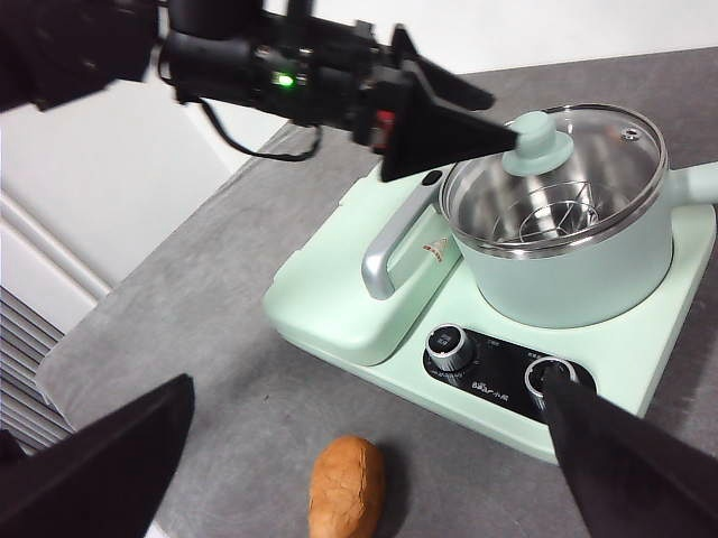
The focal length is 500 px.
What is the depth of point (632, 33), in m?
0.67
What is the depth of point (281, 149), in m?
1.00
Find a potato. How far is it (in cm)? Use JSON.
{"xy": [347, 487], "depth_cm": 38.2}
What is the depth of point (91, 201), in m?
1.47
